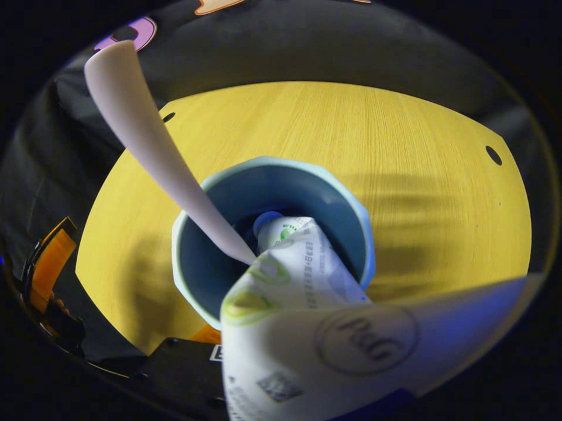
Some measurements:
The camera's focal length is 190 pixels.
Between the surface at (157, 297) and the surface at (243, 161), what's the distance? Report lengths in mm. 288mm.
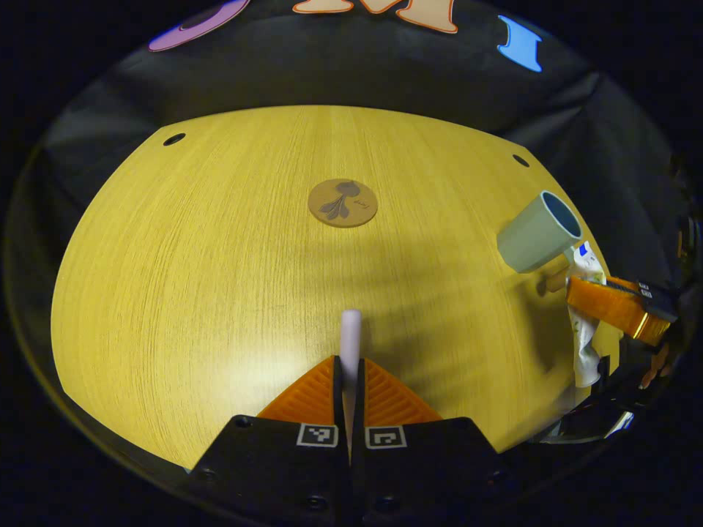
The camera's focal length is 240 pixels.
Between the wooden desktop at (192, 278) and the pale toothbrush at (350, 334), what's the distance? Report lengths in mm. 166mm.
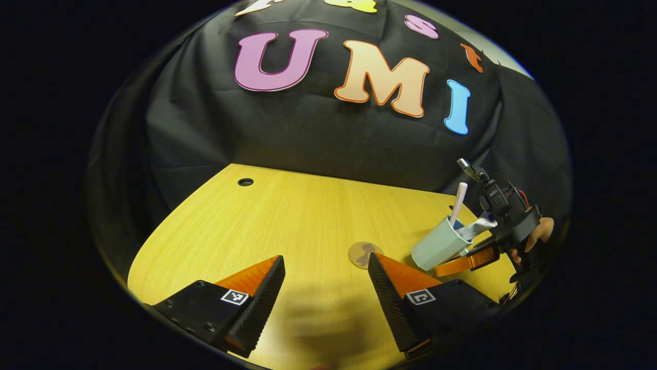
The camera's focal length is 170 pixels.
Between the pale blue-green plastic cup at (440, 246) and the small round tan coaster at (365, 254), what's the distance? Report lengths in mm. 172mm.
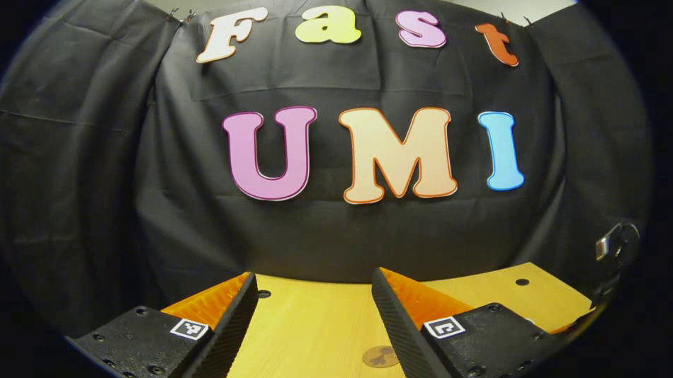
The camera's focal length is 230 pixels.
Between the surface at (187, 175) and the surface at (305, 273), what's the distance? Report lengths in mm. 533mm.
